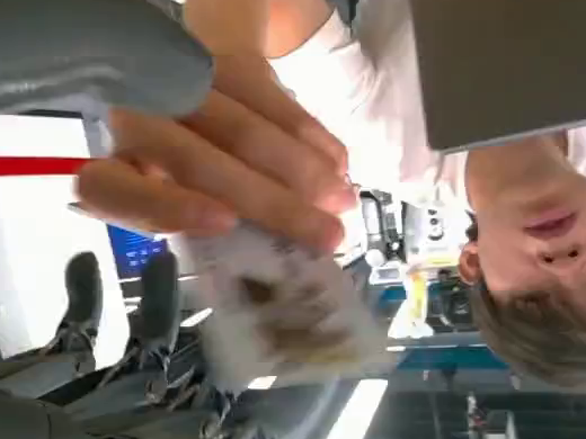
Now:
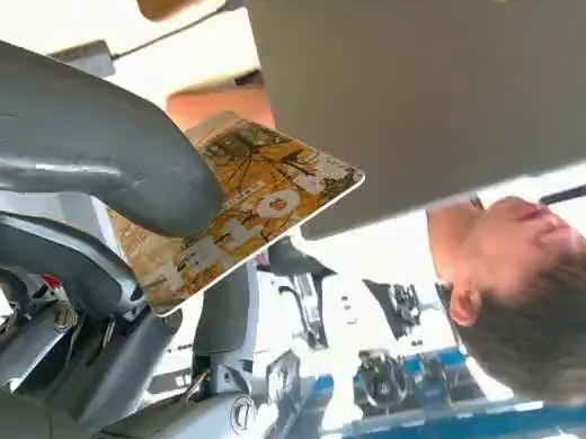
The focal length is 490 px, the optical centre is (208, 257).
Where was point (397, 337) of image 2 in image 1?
hidden
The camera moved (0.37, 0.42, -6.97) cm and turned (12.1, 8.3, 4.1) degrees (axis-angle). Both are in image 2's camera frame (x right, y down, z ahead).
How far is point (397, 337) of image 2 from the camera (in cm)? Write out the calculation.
Match in image 1: hidden, so can't triangulate
Estimated depth ≈ 191.4 cm
